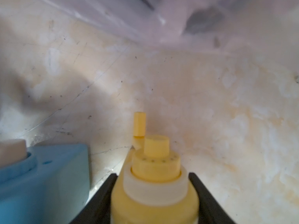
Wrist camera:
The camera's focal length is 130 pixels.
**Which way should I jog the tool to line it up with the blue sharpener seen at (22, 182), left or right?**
Left

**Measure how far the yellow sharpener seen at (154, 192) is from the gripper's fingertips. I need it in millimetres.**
33mm

